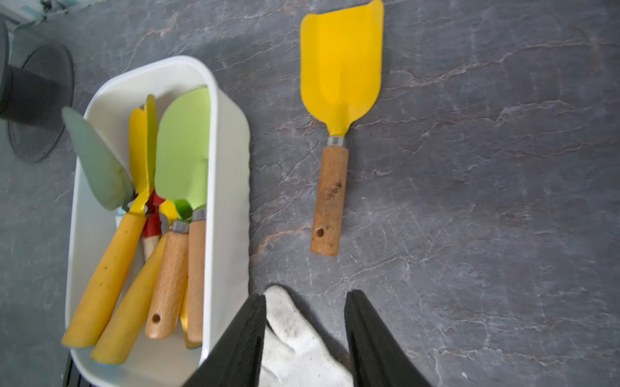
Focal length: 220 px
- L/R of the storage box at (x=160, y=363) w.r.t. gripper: left
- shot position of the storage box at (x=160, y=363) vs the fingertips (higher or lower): lower
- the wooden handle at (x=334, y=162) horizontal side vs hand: right
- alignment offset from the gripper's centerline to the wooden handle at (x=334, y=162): 2.2 centimeters right, 2.8 centimeters up
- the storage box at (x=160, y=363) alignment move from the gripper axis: 12.3 centimeters left, 11.8 centimeters down
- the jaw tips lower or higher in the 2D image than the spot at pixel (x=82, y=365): higher
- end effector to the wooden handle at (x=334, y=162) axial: 10.0 centimeters
